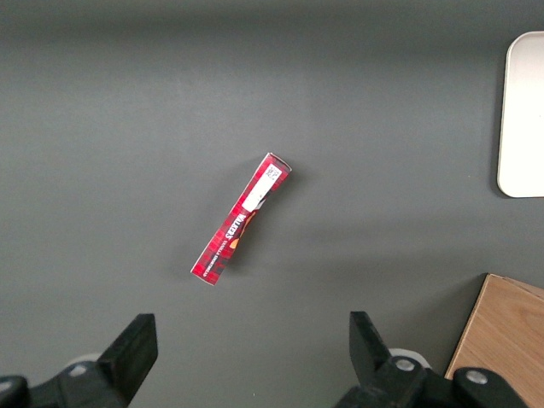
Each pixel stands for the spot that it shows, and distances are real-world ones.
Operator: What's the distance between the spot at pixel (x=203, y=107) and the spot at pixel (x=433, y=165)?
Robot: 15.6 in
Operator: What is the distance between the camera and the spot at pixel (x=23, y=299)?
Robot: 23.3 in
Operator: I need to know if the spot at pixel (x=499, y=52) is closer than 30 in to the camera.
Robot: Yes
